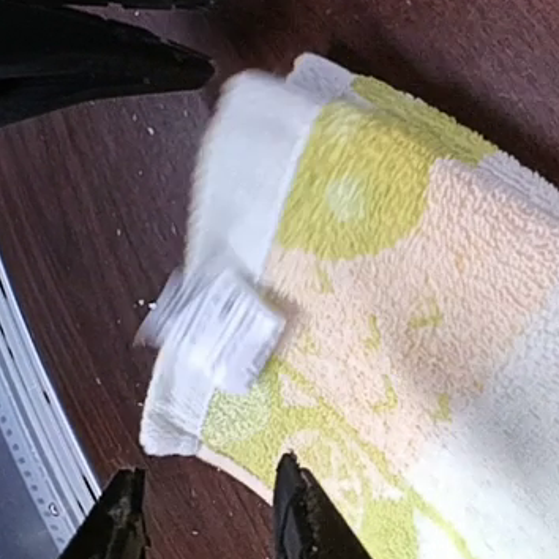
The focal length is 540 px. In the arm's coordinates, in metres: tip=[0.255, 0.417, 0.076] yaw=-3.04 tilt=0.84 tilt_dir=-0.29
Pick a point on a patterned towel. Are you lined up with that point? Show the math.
Patterned towel: at (482, 379)
Going straight down, the gripper lands at: (338, 412)
Gap right in the picture: about 0.035 m
Gap up in the picture: about 0.020 m
Picture right, in the arm's axes = (cos(yaw), sin(yaw)) = (cos(-3.04), sin(-3.04)) = (-0.995, -0.101)
Picture up, in the arm's axes = (-sin(yaw), cos(yaw)) = (0.101, -0.995)
Move = gap right * picture right + gap up * picture up = 0.035 * (-0.995, -0.101) + 0.020 * (0.101, -0.995) = (-0.033, -0.023) m
New position = tip + move = (0.255, 0.417) + (-0.033, -0.023) = (0.222, 0.394) m
Length of the move = sqrt((-0.033)^2 + (-0.023)^2) = 0.040 m
Lined up (within 0.02 m)? 0.040 >= 0.02, so no
